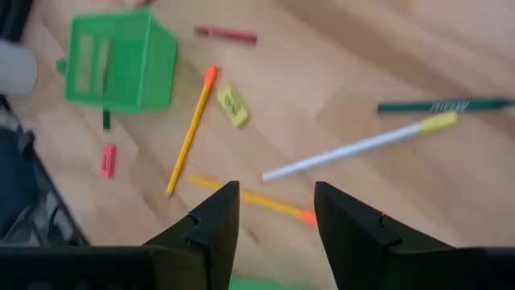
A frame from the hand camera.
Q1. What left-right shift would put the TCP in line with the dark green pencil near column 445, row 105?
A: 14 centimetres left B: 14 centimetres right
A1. B

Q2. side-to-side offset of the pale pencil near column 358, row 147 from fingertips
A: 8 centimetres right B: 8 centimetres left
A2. A

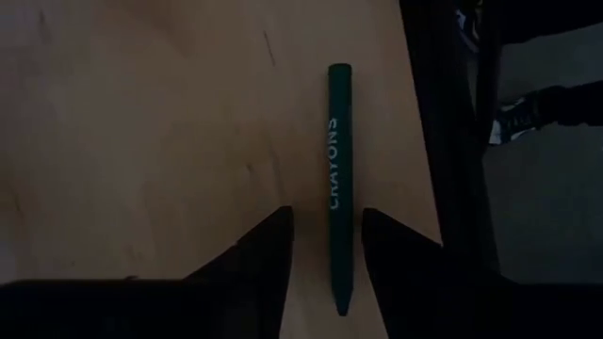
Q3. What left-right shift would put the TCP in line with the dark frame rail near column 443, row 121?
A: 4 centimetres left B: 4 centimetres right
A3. B

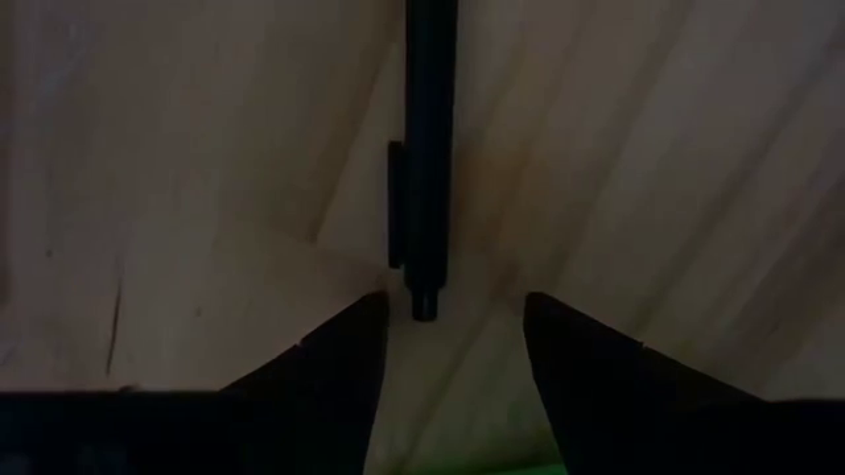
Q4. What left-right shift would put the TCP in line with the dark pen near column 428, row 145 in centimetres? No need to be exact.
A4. 1 centimetre left.

